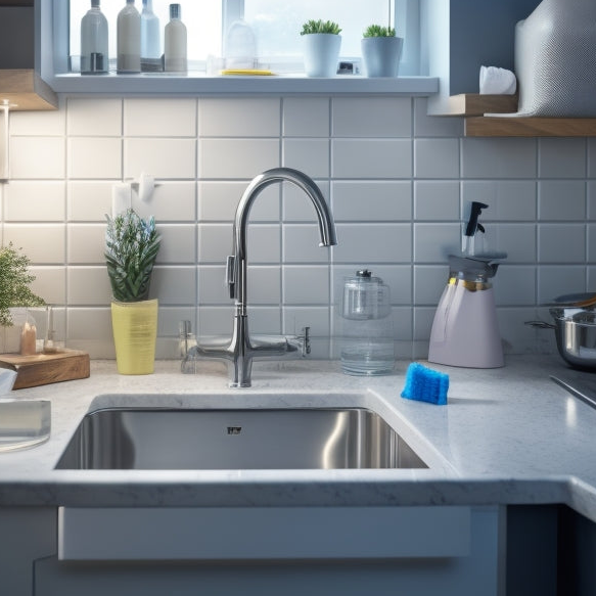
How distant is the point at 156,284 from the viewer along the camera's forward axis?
2.06 m

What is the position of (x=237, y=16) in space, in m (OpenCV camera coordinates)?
(-0.14, -0.63, 2.13)

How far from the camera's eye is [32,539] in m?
1.15

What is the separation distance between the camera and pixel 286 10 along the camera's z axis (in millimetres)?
2141

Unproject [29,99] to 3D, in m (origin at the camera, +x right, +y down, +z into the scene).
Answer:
(-0.52, -0.38, 1.82)

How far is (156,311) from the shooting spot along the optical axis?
1922 mm

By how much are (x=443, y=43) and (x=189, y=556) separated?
1.27 metres

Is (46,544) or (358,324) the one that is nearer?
(46,544)

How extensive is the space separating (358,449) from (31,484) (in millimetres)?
739

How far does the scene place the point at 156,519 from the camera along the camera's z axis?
115 cm

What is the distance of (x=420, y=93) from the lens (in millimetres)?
2032

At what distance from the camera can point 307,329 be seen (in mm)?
1944

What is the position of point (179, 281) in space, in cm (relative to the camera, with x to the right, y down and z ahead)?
(-26, -4, 206)

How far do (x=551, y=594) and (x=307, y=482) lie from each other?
13.9 inches

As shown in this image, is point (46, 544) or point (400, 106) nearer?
point (46, 544)

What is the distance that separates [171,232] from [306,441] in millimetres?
589

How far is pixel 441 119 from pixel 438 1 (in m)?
0.24

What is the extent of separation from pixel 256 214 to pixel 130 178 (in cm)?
28

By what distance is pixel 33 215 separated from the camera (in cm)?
203

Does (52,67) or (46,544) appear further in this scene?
(52,67)

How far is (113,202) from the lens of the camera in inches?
79.5
